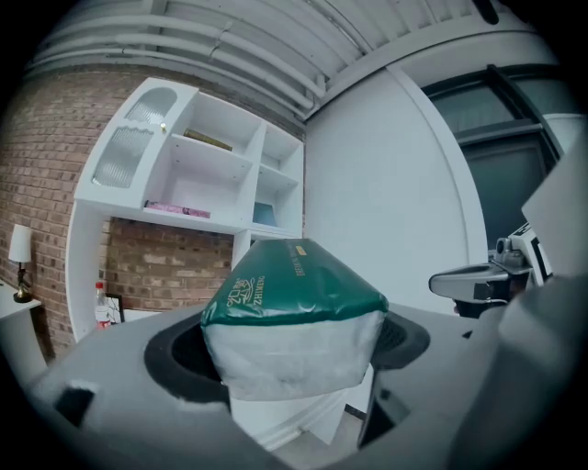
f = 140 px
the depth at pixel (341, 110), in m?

1.076

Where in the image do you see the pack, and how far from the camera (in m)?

(291, 318), 0.049 m

